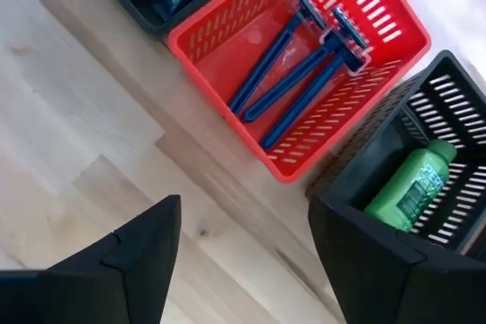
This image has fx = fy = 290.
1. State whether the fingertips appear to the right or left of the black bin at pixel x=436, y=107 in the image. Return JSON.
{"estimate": "left"}
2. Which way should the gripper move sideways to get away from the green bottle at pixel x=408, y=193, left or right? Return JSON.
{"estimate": "left"}
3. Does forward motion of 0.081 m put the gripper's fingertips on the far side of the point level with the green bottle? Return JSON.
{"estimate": false}
